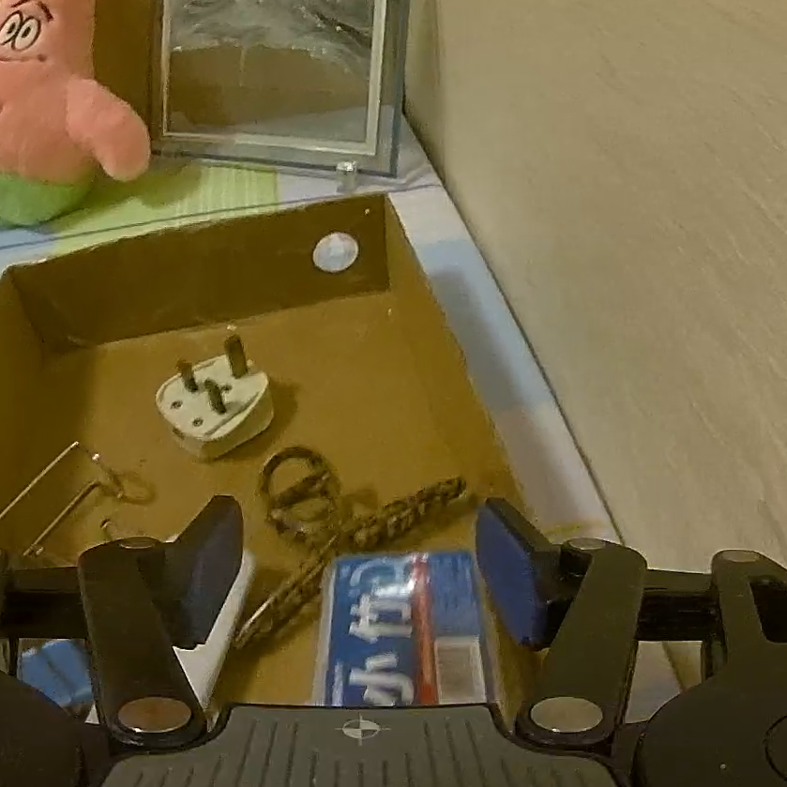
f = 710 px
(1) If the camera had to dodge the white plug, which way should it dodge, left or right?
Solution: right
(2) Turned upside down by a half turn, would the image show the white plug in its right half?
Solution: yes
